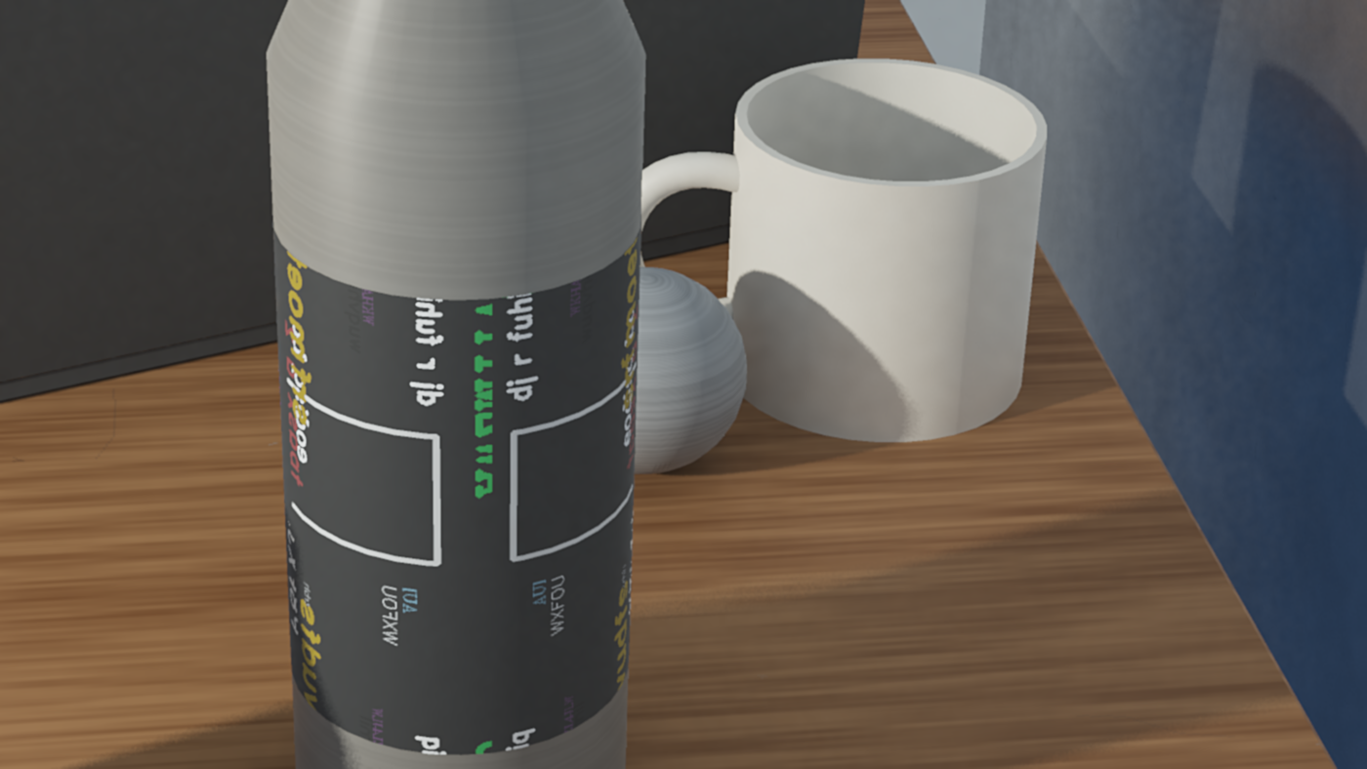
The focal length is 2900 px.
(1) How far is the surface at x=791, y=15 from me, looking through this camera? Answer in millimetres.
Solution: 887 mm.
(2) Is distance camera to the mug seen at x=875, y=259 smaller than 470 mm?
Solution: Nope.
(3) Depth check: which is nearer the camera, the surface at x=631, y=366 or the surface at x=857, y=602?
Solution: The surface at x=631, y=366.
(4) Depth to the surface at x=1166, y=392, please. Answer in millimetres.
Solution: 1093 mm.
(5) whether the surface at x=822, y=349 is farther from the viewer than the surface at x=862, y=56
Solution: Nope.
